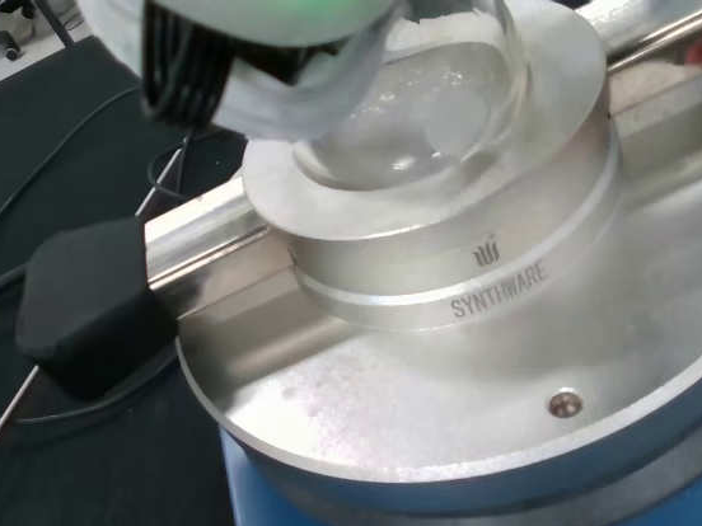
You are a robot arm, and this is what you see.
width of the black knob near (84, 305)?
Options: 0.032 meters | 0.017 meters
0.032 meters
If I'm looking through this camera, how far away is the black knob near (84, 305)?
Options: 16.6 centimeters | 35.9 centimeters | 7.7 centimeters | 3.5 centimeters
16.6 centimeters
